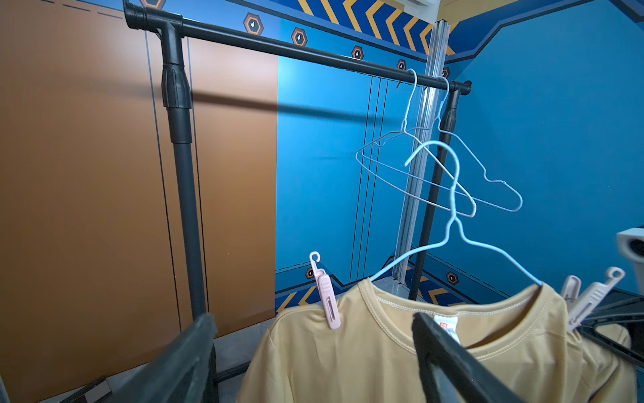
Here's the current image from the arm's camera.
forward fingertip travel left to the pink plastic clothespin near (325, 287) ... 108 mm
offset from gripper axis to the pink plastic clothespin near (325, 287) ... 10 mm right, 96 mm down
